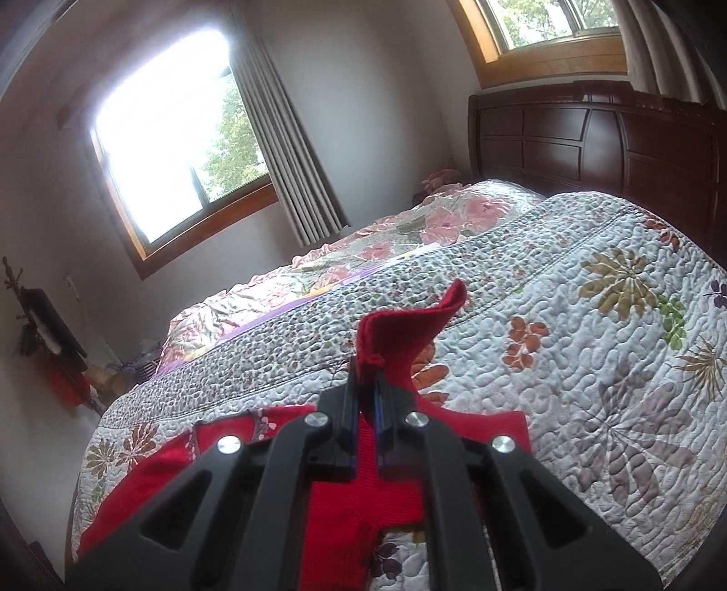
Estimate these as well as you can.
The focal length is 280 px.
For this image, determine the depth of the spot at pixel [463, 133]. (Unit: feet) 5.1 feet
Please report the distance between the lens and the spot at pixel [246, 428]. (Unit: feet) 1.2 feet
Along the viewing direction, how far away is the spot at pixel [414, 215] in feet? 4.3 feet
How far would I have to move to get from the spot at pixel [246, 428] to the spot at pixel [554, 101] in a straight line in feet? 4.4 feet
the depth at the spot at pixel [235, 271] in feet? 6.5 feet
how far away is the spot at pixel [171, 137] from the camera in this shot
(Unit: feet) 4.7 feet
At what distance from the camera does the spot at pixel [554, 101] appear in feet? 2.2 feet
